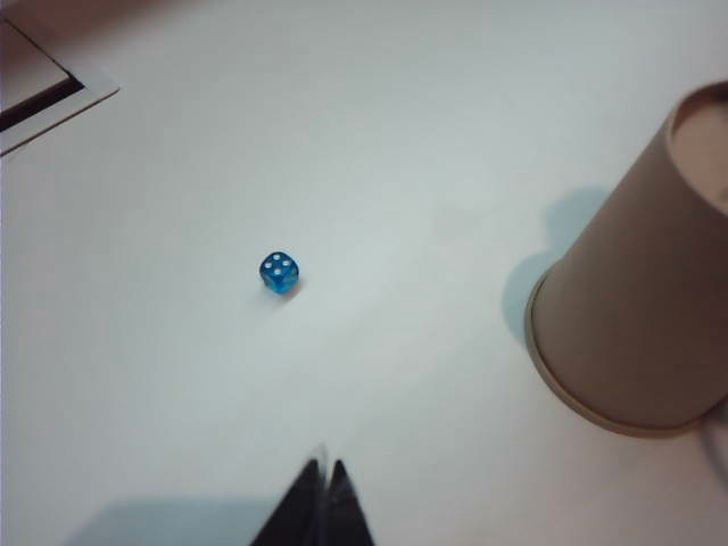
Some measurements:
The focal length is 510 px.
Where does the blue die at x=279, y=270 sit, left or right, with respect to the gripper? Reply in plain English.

To center on the blue die at x=279, y=270, the arm must translate left.

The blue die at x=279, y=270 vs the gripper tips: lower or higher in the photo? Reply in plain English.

In the photo, the blue die at x=279, y=270 appears higher than the gripper tips.

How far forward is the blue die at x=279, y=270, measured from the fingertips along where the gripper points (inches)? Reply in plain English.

Along the gripper's pointing direction, the blue die at x=279, y=270 lies ahead of the fingertips by 4.3 in.

